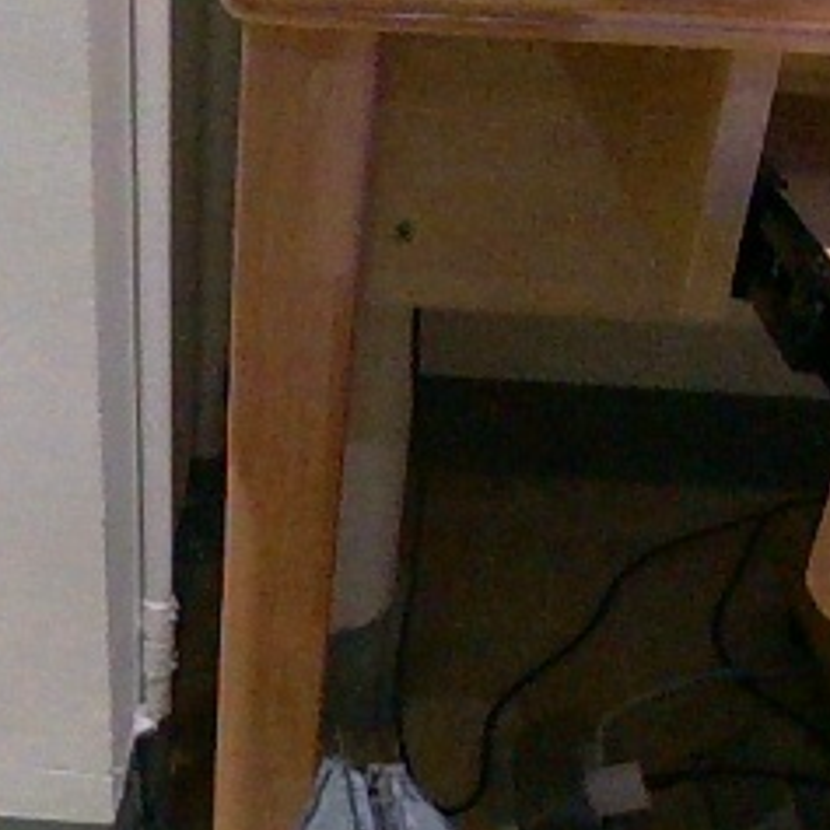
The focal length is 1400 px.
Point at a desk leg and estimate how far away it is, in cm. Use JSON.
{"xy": [306, 82], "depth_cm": 39.2}
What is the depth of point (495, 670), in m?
1.330
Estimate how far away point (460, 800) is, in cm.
117.5
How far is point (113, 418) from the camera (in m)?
0.829
